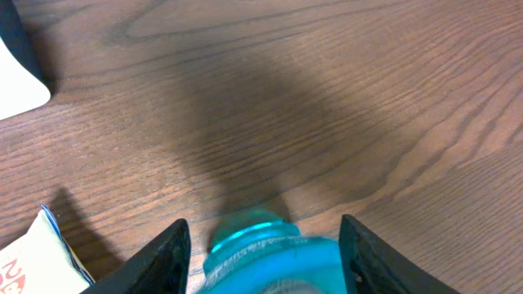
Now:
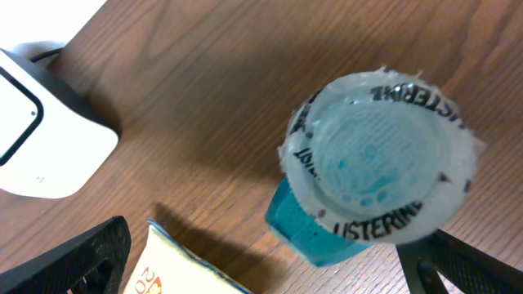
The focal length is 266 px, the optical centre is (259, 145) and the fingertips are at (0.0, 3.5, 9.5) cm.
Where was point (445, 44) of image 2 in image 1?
[379, 166]
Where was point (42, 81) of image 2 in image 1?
out of view
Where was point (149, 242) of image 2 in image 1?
[31, 229]
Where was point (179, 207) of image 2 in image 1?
[85, 202]
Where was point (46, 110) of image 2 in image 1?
out of view
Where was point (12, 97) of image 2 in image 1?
out of view
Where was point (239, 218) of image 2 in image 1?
[145, 239]
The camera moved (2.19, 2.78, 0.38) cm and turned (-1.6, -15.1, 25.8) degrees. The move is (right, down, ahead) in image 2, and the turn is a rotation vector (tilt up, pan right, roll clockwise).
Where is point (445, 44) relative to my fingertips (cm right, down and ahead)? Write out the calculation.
Same point in image 1: (379, 166)
Lens distortion: small
With the camera's turn undone = (379, 166) rotated by (1.6, 15.1, -25.8) degrees = (470, 80)
Shift in y = 80 - 44 = 36 px
Pixels from centre = 80 - 145 = -65 px
Depth = (focal length · move down - pixels from centre · move ahead) / shift = (266 · 2.78 - (-65) · 0.38) / 36 = (739.48 - (-24.7)) / 36 = 764.18 / 36 = 21.2 cm
Right of the camera ≈ 15.1 cm
Down from the camera ≈ -8.2 cm
Offset = (right, down, depth) - fingertips = (15.1, -8.2, 21.2) - (0.0, 3.5, 9.5) = (15.1, -11.7, 11.7) cm
Between the fingers? no
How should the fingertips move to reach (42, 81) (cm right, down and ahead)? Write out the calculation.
Same point in image 1: out of view, so can't triangulate
Estimated depth ≈ 22.3 cm
Right of the camera ≈ -18.4 cm
Down from the camera ≈ -5.5 cm
Offset = (right, down, depth) - fingertips = (-18.4, -5.5, 22.3) - (0.0, 3.5, 9.5) = (-18.4, -9.0, 12.8) cm
Between the fingers? no
